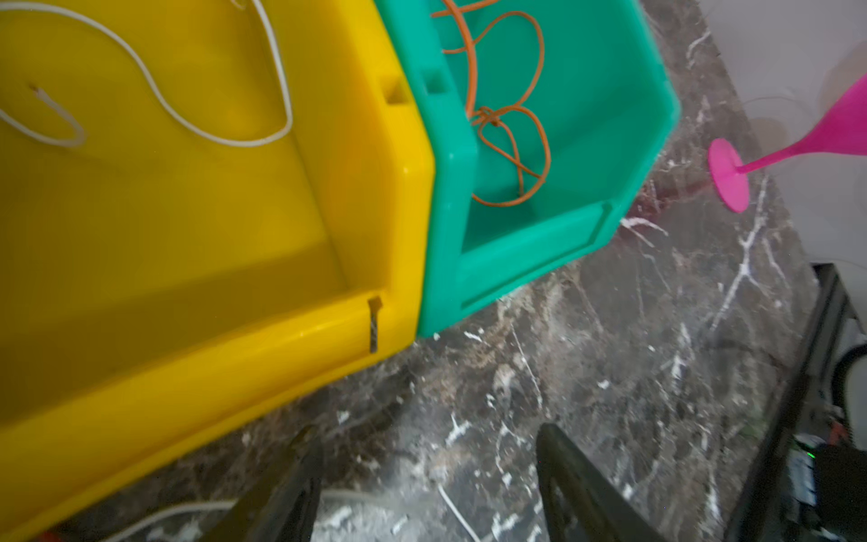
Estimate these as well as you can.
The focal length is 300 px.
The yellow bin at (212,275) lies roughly 94 mm from the fingertips.
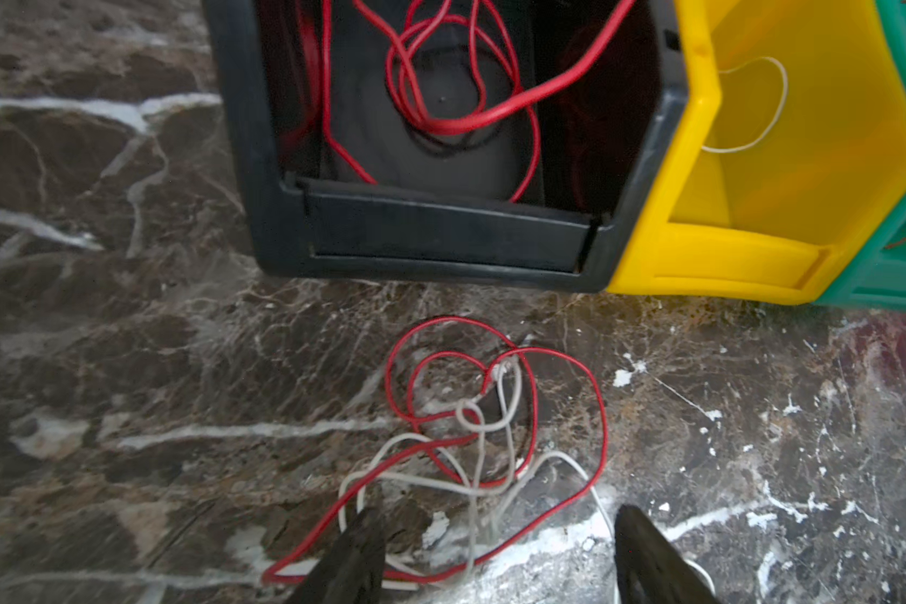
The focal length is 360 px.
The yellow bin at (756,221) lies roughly 202 mm from the fingertips.
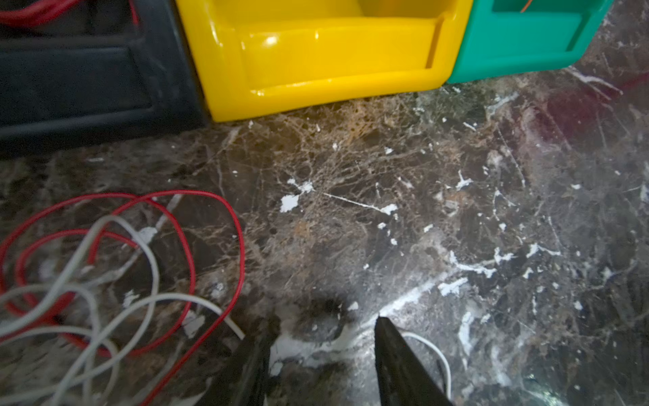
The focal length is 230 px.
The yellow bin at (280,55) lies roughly 103 mm from the fingertips.
